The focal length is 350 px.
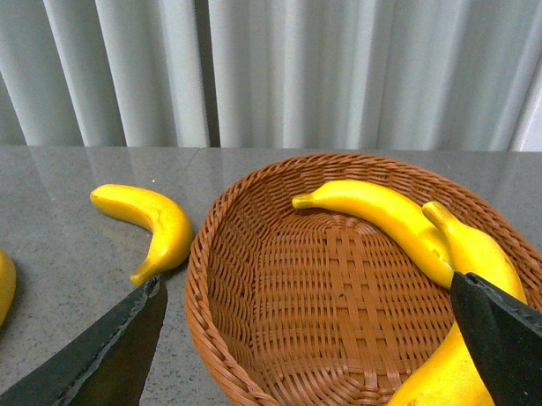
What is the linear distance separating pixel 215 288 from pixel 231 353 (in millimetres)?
74

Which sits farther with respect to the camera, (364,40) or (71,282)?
(364,40)

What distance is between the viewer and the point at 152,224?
1.190 ft

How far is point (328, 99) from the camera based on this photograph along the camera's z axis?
24.31 inches

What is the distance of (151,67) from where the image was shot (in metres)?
0.608

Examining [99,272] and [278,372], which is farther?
[99,272]

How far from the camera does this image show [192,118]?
0.623m

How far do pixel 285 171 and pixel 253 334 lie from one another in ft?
0.635

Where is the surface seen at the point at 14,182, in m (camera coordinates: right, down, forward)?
(-0.383, -0.030, 0.517)

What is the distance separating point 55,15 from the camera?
0.534 meters

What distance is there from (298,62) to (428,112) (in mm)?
241

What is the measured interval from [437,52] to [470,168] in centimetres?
19.2

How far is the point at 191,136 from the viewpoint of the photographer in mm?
640

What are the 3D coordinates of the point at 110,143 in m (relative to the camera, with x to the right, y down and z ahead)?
(-0.306, -0.113, 0.665)

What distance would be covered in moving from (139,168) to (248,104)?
8.59 inches

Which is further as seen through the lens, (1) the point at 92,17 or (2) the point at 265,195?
(1) the point at 92,17

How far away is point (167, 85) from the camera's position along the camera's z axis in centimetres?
62.4

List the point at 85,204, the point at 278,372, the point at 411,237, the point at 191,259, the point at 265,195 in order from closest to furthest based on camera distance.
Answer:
1. the point at 278,372
2. the point at 191,259
3. the point at 411,237
4. the point at 265,195
5. the point at 85,204

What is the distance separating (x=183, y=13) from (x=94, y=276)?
414 millimetres

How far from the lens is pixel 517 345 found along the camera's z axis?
77 millimetres

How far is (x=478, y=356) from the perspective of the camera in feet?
0.296

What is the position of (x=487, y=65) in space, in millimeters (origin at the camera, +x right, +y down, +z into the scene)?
(355, -225, 572)

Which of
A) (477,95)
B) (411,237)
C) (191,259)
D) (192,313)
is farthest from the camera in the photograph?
(477,95)
